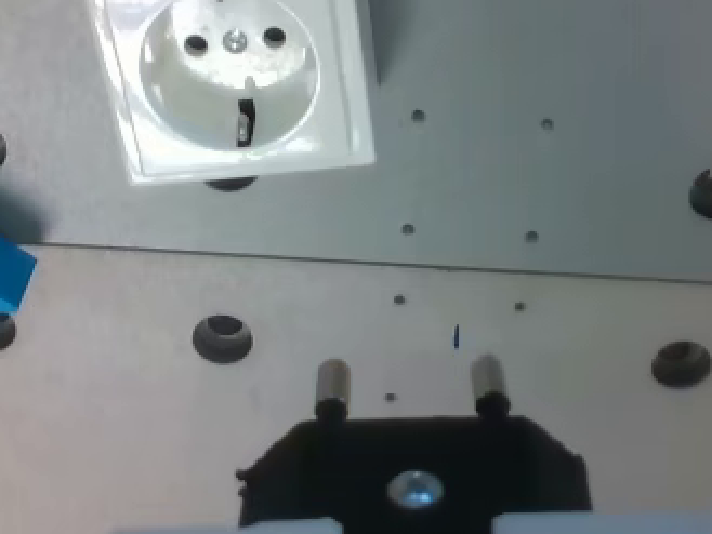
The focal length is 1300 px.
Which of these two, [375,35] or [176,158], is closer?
[176,158]

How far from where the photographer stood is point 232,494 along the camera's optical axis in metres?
0.432

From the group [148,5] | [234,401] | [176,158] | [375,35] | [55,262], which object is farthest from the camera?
[234,401]

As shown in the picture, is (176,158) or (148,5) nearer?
(148,5)

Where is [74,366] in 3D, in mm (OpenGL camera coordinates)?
(-85, -30, -407)

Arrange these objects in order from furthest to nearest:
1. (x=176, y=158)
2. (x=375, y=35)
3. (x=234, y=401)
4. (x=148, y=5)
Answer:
(x=234, y=401) > (x=375, y=35) > (x=176, y=158) > (x=148, y=5)

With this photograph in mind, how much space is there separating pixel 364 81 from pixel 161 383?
5.70 inches

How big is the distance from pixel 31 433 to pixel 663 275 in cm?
20.0

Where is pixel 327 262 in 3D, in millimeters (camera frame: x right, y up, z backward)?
(-8, 1, -387)

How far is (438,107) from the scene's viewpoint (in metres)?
0.359

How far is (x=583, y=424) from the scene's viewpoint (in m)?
0.418

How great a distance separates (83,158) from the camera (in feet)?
1.214

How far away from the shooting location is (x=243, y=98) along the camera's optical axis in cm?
32.1

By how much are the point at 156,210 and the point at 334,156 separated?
0.086 m

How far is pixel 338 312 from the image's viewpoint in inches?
15.57

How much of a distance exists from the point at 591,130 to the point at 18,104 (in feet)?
0.514

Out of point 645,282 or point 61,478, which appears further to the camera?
point 61,478

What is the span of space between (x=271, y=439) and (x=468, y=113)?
128mm

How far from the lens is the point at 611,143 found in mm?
365

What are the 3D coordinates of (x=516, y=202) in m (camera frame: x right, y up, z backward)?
(0.045, 0.018, -0.375)

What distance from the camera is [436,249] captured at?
38.4cm

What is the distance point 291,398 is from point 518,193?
3.88 inches

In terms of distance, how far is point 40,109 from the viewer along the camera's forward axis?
14.26 inches
